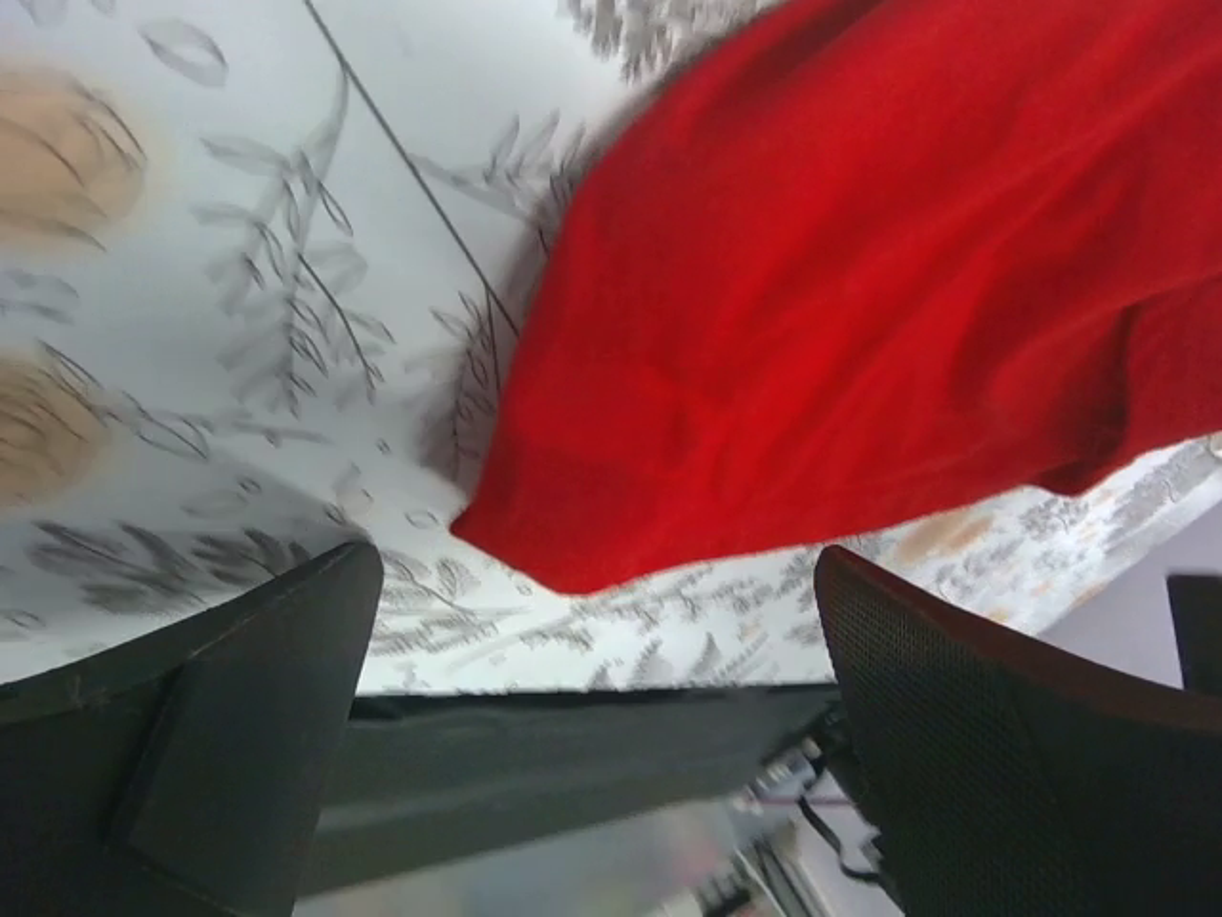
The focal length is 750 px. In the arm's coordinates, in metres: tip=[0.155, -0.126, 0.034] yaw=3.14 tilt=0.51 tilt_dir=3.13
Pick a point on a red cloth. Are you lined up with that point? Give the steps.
Red cloth: at (888, 276)
Where the gripper would land: (574, 533)
Error right in the image: about 0.079 m
Error up in the image: about 0.031 m
Image right, in the arm's axes = (cos(yaw), sin(yaw)) = (cos(3.14), sin(3.14)) = (-1.000, 0.002)
Image up, in the arm's axes = (-sin(yaw), cos(yaw)) = (-0.002, -1.000)
Move = error right * image right + error up * image up = 0.079 * (-1.000, 0.002) + 0.031 * (-0.002, -1.000) = (-0.079, -0.031) m
Target = tip + move = (0.155, -0.126) + (-0.079, -0.031) = (0.076, -0.157) m
Distance to move = sqrt((-0.079)^2 + (-0.031)^2) = 0.085 m
Lined up (within 0.02 m)? 0.085 >= 0.02, so no
